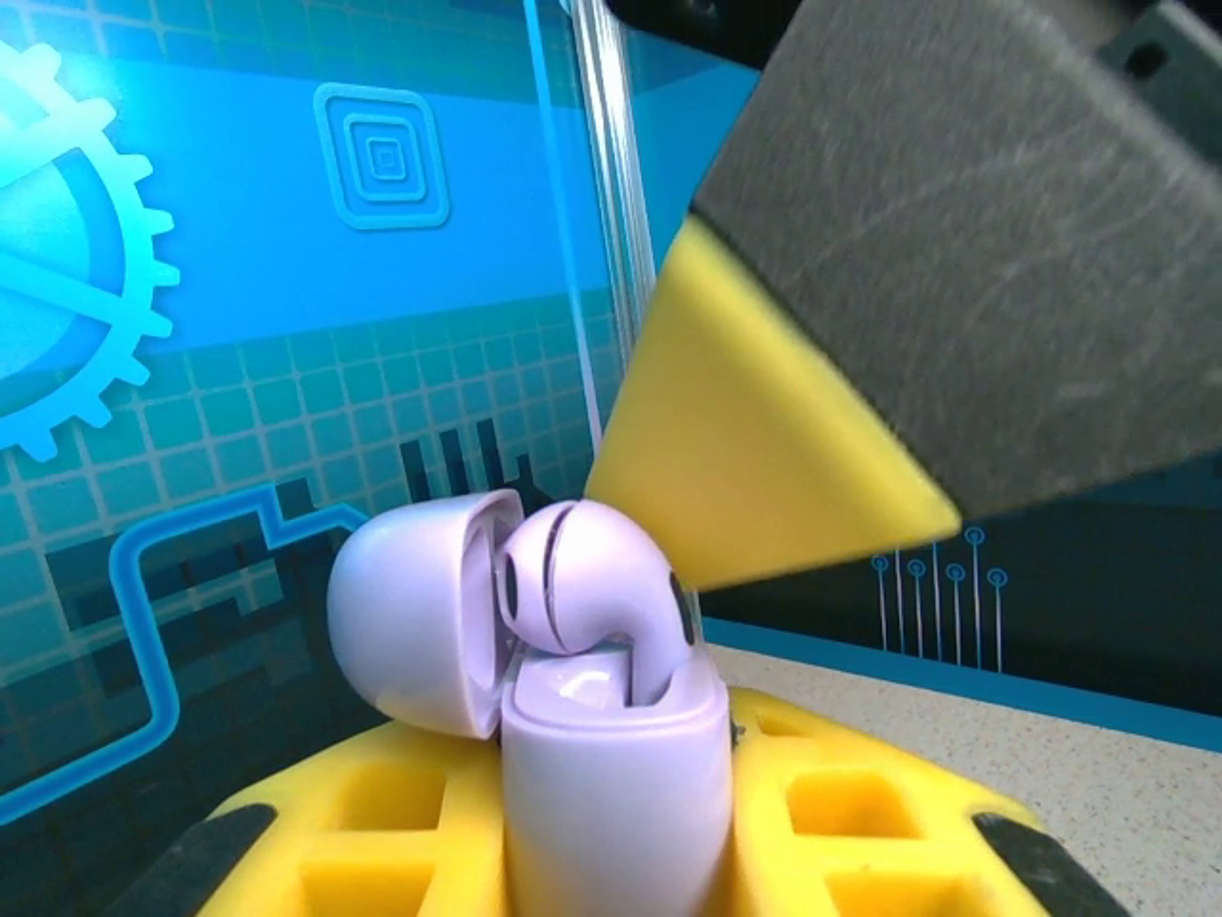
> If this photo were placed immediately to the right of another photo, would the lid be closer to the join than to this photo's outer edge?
yes
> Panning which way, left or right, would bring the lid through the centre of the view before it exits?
left
